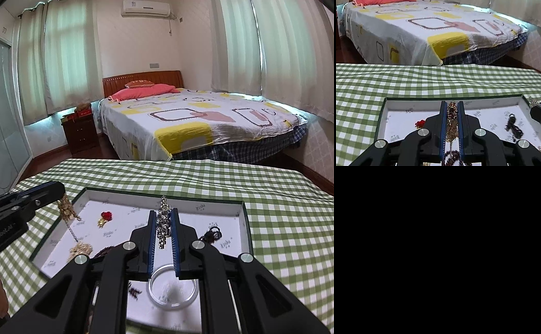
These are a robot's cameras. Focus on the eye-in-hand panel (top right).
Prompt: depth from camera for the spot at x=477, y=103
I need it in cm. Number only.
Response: 30.7

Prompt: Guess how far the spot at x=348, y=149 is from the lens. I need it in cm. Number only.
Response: 19.8

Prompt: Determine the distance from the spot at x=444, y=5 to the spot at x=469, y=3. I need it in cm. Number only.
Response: 38.3

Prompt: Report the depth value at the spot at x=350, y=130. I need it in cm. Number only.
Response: 23.1

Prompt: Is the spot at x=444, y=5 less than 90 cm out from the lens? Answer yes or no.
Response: no

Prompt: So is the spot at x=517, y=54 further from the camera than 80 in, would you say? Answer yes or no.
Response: no

